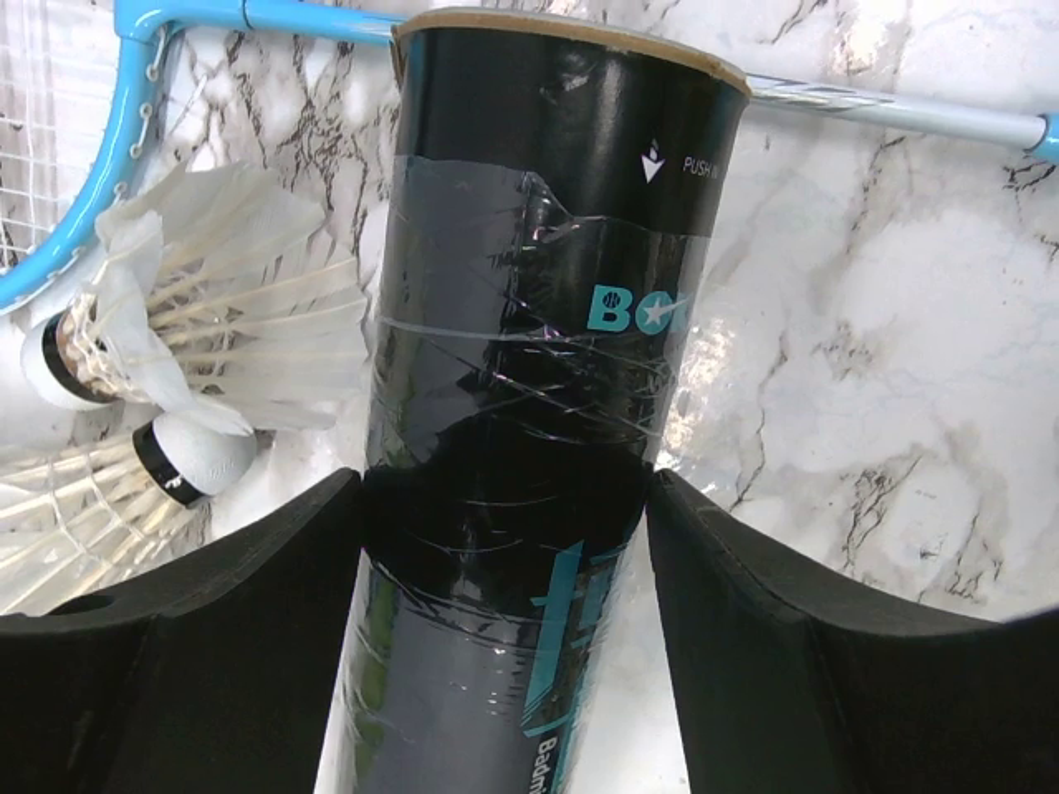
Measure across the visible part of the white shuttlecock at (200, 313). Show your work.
Physical span ≈ 5.6 cm
Endpoints: (185, 414), (223, 167)
Span in pixels = √((223 − 185)² + (414 − 167)²) = 250 px
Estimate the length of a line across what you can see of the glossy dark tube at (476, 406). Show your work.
Physical span ≈ 5.7 cm
Endpoints: (374, 399), (663, 421)
Span in pixels = √((663 − 374)² + (421 − 399)²) = 290 px
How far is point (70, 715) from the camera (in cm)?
5.5
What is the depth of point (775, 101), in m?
0.158
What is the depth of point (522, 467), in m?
0.115
